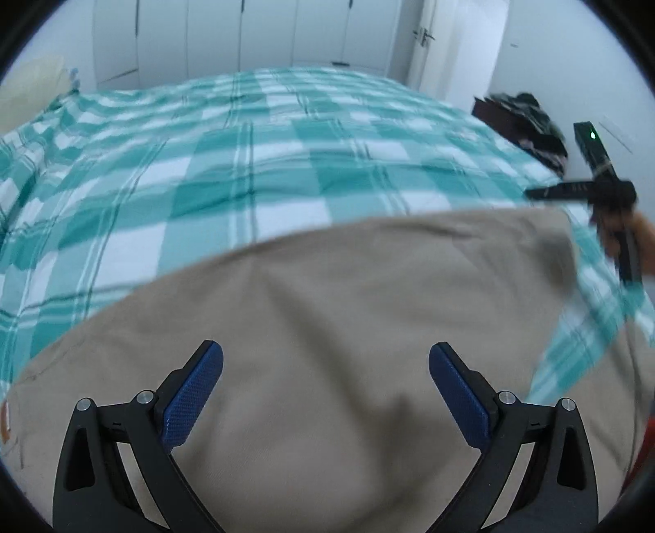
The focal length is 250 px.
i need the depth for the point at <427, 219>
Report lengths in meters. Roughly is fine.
0.26 m
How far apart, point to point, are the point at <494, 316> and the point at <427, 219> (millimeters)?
129 mm
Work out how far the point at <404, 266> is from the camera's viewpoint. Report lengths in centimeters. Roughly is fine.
22 cm
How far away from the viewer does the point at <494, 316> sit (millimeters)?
192 mm
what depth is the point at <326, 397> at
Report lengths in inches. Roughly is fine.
6 in
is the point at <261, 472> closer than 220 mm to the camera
Yes
